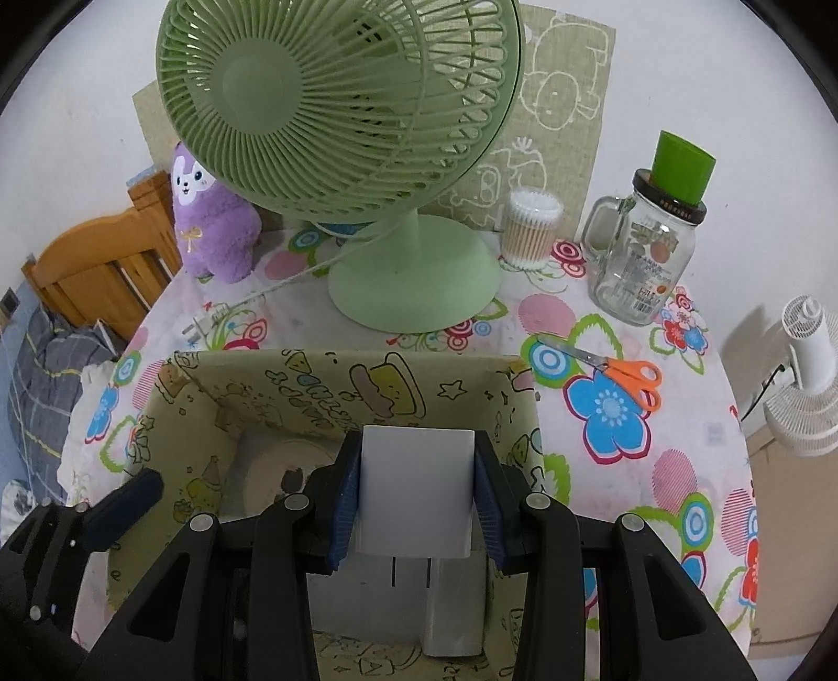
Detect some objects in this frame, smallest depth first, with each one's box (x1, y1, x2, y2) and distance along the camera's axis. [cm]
glass mason jar mug: [581, 169, 706, 326]; 21.9 cm
orange scissors: [537, 334, 663, 412]; 24.0 cm
cotton swab container: [501, 187, 564, 271]; 27.4 cm
purple plush toy: [171, 143, 261, 283]; 29.1 cm

